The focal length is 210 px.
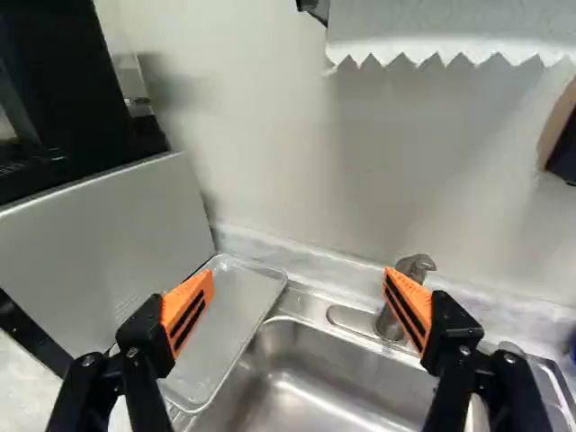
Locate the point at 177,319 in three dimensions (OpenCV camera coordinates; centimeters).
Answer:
(-7.1, 5.7, 12.8)

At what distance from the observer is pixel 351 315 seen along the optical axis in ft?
1.580

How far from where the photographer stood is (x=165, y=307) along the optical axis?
12.9 cm

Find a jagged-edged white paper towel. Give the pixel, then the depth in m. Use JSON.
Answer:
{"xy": [451, 31], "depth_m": 0.145}

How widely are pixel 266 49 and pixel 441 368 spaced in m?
0.471

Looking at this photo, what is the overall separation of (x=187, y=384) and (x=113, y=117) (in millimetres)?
472

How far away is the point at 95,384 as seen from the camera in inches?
3.76

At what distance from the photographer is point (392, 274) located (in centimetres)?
16.1

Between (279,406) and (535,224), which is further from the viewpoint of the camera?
(279,406)

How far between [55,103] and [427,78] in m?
0.527

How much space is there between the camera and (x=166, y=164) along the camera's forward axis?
1.408ft

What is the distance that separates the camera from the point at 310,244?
55.2 centimetres

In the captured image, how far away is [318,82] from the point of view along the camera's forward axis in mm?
364

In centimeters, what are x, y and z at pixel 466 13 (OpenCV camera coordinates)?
(11.5, -14.2, 13.7)

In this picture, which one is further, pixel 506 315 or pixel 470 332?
pixel 506 315

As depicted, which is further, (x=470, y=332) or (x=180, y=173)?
(x=180, y=173)

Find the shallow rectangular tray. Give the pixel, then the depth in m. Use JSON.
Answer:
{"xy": [236, 310], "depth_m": 0.501}

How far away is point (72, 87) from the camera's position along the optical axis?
0.297 m

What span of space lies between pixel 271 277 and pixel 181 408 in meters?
0.307
